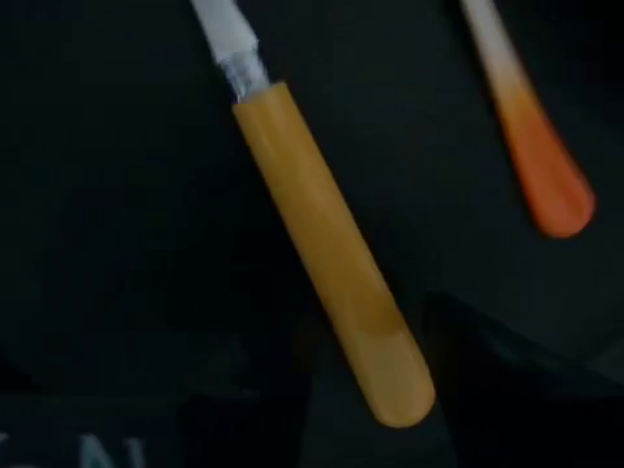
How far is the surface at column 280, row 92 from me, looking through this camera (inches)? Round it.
Around 4 inches.
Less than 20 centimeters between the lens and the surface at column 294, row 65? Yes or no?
Yes.
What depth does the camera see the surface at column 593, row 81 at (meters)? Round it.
Around 0.12 meters.
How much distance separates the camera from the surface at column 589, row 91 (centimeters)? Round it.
Around 12 centimeters.
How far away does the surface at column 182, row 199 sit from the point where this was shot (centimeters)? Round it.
Around 11 centimeters.
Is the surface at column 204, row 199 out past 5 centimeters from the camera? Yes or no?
Yes.
